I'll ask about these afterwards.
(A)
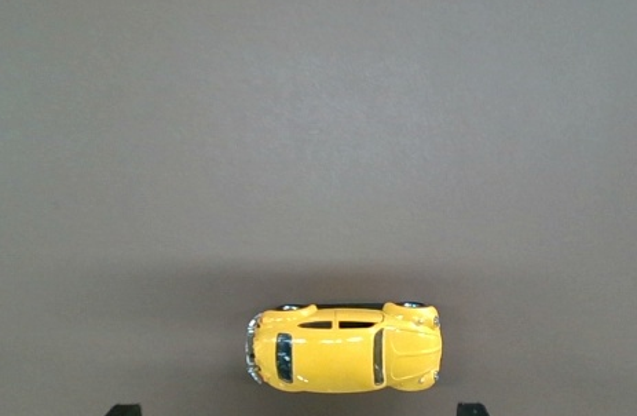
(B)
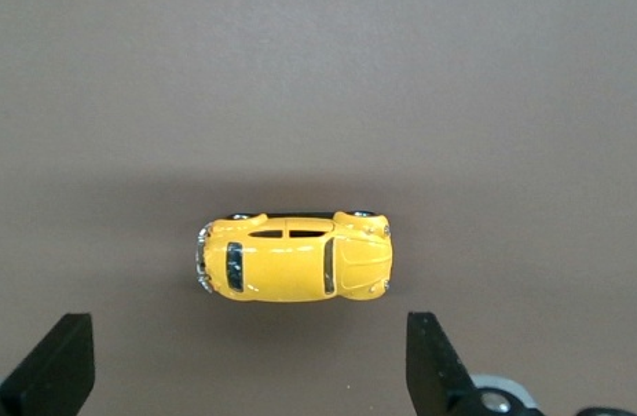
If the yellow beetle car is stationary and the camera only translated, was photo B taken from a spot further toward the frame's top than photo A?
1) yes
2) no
2) no
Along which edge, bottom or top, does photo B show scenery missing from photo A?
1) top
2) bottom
2) bottom
